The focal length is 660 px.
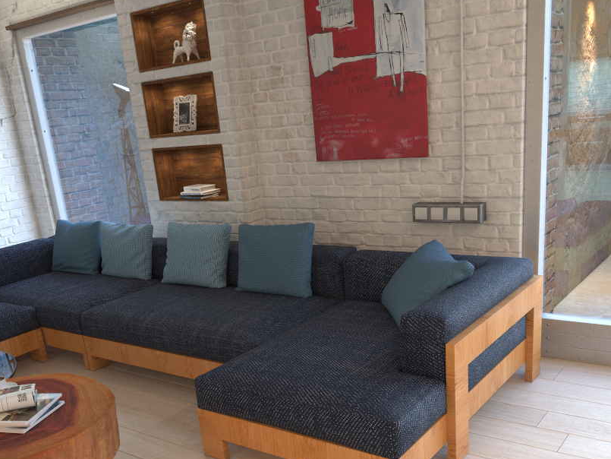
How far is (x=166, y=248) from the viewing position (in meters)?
4.62

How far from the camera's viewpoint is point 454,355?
2.52 metres

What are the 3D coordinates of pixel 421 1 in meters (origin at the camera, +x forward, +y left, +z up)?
(3.65, -0.59, 1.15)

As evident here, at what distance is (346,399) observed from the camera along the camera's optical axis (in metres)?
2.42

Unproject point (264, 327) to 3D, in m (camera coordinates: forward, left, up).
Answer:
(3.33, 0.21, -0.50)

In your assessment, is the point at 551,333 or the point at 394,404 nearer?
the point at 394,404

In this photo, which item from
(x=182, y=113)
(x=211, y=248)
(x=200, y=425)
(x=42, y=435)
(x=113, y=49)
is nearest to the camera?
(x=42, y=435)

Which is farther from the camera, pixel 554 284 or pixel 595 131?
pixel 554 284

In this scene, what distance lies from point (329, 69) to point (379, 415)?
7.72 ft

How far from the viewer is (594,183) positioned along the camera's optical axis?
3.43 m

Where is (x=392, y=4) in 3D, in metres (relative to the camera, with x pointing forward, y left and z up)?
(3.75, -0.46, 1.17)

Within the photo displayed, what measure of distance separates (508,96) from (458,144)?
344 millimetres

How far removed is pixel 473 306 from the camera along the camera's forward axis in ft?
8.95

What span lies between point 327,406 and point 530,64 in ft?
6.72

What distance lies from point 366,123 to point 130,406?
2.08m

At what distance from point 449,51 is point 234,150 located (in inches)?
58.4

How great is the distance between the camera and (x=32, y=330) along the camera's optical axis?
424 cm

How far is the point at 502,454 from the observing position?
2.68m

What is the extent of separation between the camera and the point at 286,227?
3.83 metres

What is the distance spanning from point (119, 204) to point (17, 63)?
1.51m

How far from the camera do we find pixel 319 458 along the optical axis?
247cm

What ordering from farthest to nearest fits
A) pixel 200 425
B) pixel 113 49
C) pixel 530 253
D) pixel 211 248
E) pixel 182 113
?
1. pixel 113 49
2. pixel 182 113
3. pixel 211 248
4. pixel 530 253
5. pixel 200 425

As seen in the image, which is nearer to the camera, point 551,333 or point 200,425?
point 200,425
